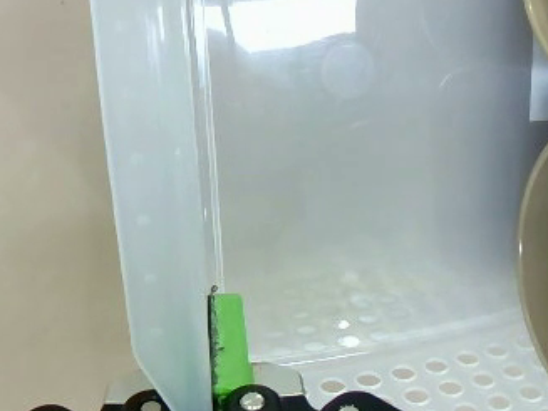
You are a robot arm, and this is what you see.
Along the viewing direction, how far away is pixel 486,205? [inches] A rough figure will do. 8 inches.
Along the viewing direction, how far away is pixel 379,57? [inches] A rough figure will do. 7 inches.
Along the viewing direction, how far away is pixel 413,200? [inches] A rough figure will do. 8 inches.
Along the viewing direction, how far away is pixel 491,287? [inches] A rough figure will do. 9 inches.
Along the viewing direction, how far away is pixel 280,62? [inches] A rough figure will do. 7 inches.
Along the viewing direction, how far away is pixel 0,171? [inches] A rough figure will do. 8 inches.
